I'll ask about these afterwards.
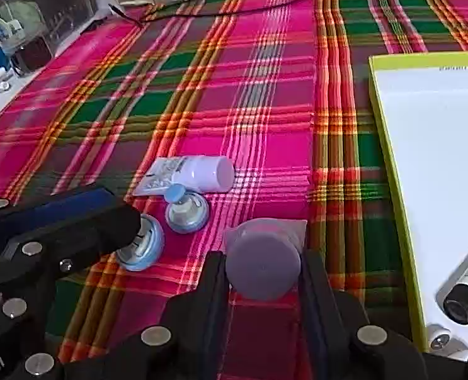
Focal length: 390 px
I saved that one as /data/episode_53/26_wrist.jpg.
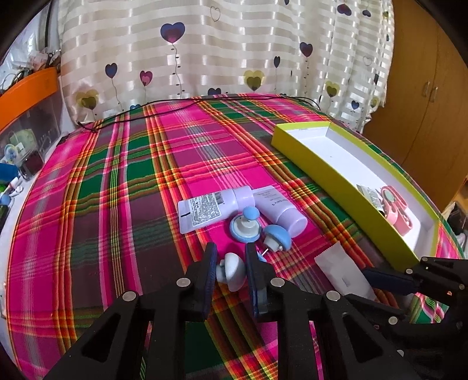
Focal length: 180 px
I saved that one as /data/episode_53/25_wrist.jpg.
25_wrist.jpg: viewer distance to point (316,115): 0.418 meters
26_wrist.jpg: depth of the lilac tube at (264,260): 0.115 meters
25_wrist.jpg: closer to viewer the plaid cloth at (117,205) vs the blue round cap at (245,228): the blue round cap
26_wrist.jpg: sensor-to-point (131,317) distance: 0.199 meters
